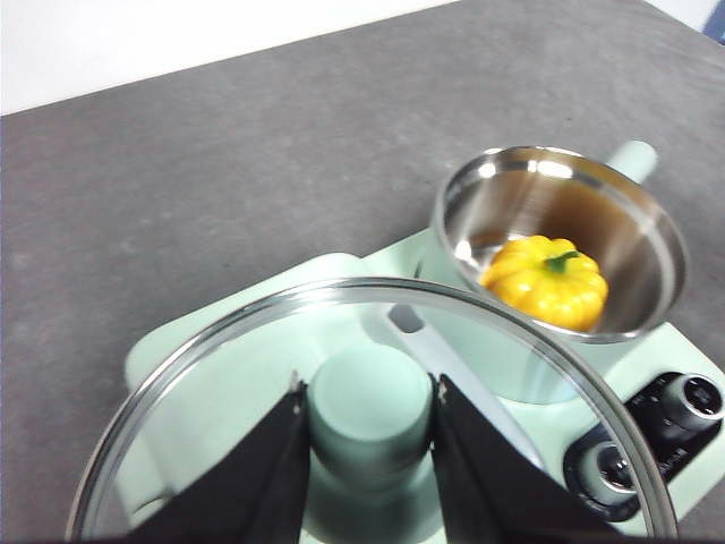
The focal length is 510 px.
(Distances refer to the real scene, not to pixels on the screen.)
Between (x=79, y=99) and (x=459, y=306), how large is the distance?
1.785 ft

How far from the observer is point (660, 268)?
330mm

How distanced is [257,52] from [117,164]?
245 mm

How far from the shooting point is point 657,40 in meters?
0.776

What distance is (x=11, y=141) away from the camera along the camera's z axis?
20.01 inches

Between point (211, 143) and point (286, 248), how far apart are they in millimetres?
161

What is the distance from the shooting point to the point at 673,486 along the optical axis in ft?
1.041

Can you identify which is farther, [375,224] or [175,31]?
[175,31]

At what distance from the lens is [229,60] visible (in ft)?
2.067

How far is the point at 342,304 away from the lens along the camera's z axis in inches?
7.63

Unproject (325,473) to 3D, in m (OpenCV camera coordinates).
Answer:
(-0.010, 0.044, 0.114)

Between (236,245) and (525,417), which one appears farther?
(236,245)

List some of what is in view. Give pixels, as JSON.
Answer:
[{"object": "glass lid", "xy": [227, 375]}]

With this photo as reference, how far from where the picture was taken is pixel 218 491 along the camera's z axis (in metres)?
0.077

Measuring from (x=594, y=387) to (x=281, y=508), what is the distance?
0.115 metres

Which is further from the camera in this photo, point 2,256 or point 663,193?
point 663,193

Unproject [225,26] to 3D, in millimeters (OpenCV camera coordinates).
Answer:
(-169, -287, 602)

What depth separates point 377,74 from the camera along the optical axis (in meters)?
0.648
